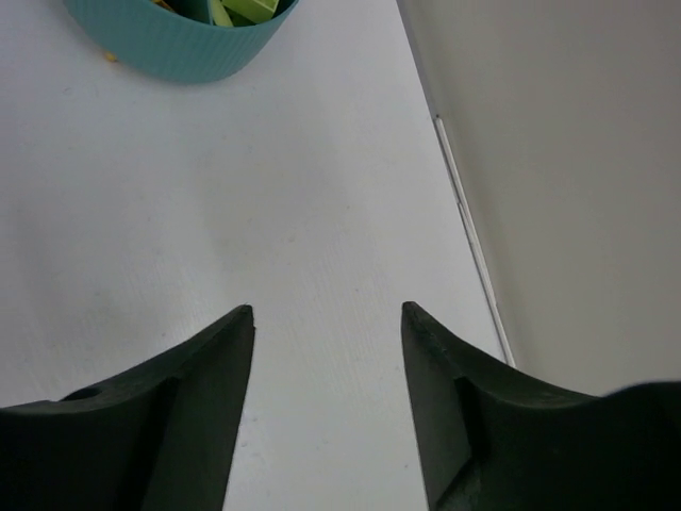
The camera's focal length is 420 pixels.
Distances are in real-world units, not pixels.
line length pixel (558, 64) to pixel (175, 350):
41 cm
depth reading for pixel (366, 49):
42 cm
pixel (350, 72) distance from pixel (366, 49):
4 cm
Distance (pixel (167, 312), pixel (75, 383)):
7 cm
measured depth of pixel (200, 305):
31 cm
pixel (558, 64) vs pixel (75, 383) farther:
pixel (558, 64)
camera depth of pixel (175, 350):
10 cm
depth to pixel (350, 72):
40 cm
